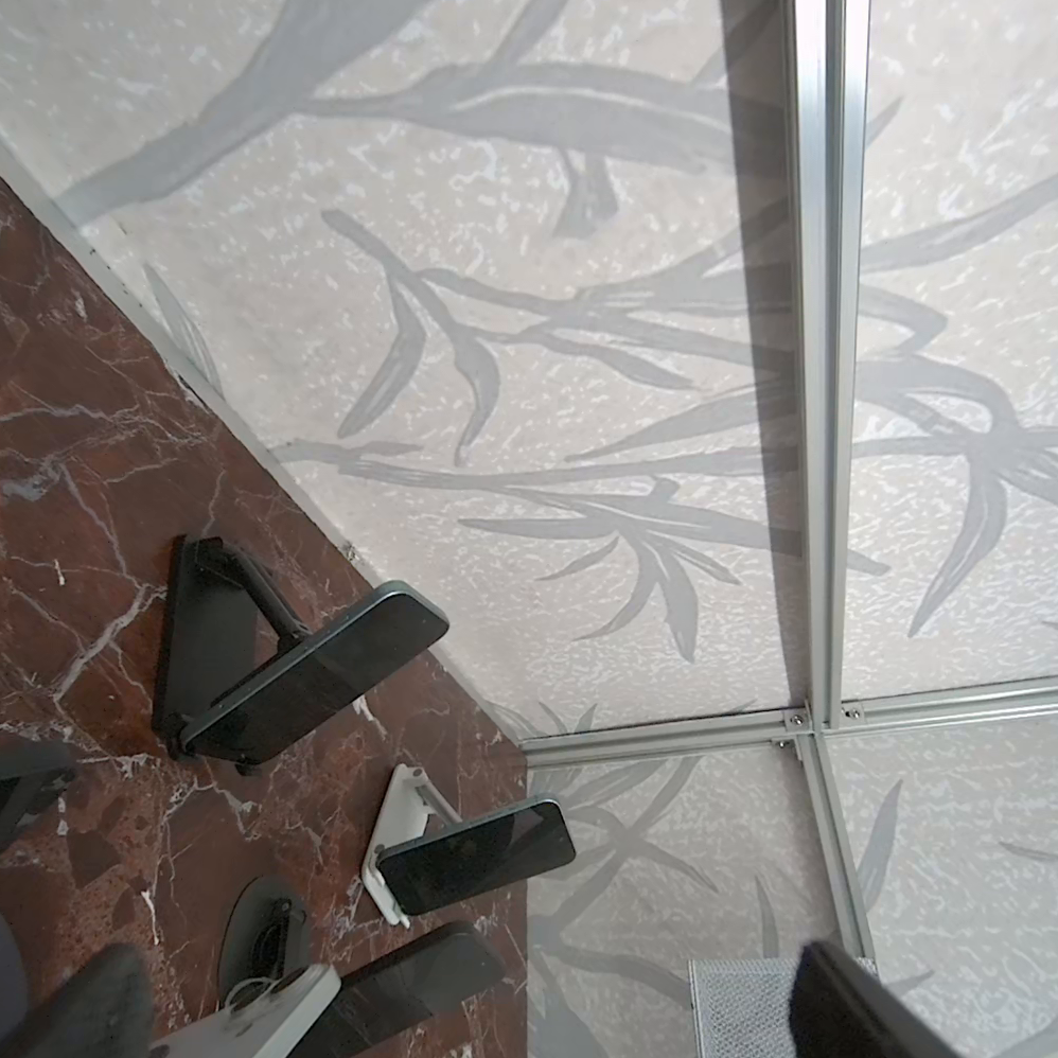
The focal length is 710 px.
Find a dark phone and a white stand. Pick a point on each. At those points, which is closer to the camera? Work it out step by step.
Dark phone: at (512, 845), depth: about 54.7 cm
White stand: at (413, 796), depth: about 63.5 cm
Depths: 54.7 < 63.5
Answer: dark phone
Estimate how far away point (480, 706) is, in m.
0.85
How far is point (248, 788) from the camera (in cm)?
44.9
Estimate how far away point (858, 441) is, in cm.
54.5
